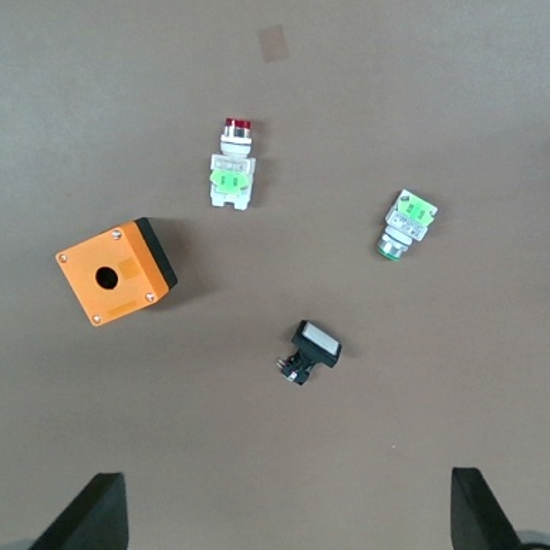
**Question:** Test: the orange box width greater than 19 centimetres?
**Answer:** Nope

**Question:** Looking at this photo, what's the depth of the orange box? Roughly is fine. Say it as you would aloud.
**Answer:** Fifty centimetres

